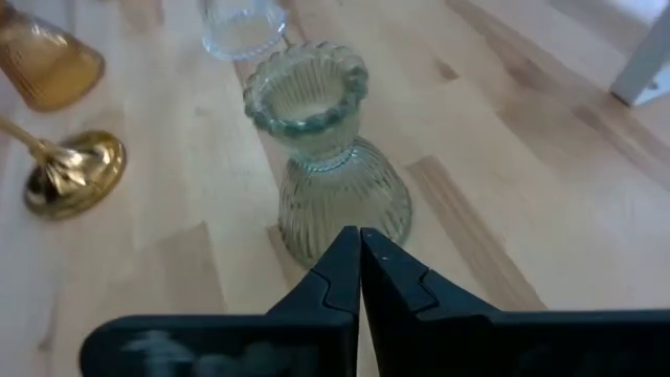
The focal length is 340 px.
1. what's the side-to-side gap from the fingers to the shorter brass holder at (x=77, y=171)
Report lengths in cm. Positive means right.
-17.1
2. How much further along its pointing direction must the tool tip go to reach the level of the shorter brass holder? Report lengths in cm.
10.5
